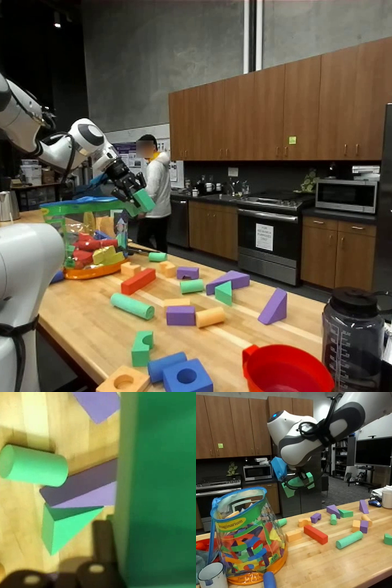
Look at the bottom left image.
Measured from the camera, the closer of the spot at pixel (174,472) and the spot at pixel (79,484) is the spot at pixel (174,472).
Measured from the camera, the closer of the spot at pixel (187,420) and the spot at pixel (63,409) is the spot at pixel (187,420).
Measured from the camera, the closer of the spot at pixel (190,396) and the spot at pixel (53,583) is the spot at pixel (190,396).
